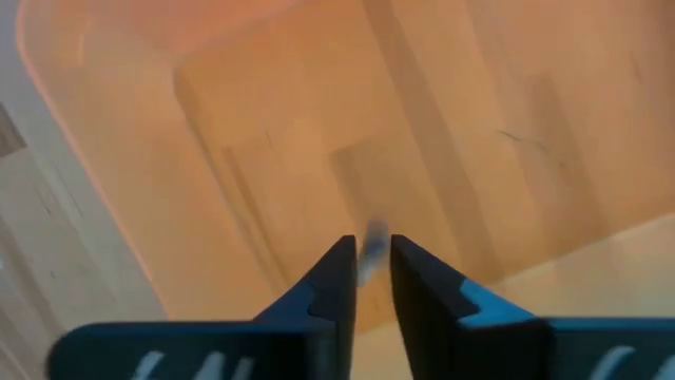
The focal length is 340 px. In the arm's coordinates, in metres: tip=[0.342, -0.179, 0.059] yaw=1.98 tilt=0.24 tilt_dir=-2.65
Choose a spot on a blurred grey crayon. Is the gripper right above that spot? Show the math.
Blurred grey crayon: pixel (371, 248)
Spot straight below the gripper: (368, 211)
Error right in the image ~ 0.002 m
Error up in the image ~ -0.020 m
Image right, in the arm's axes = (cos(yaw), sin(yaw)) = (cos(1.98), sin(1.98)) = (-0.398, 0.917)
Image up, in the arm's axes = (-sin(yaw), cos(yaw)) = (-0.917, -0.398)
Move = error right * image right + error up * image up = 0.002 * (-0.398, 0.917) + (-0.020) * (-0.917, -0.398) = (0.018, 0.010) m
Target = tip + move = (0.342, -0.179) + (0.018, 0.010) = (0.360, -0.169) m
Length of the move = sqrt(0.018**2 + 0.010**2) = 0.021 m
Lined up (within 0.02 m)? 0.021 >= 0.02, so no
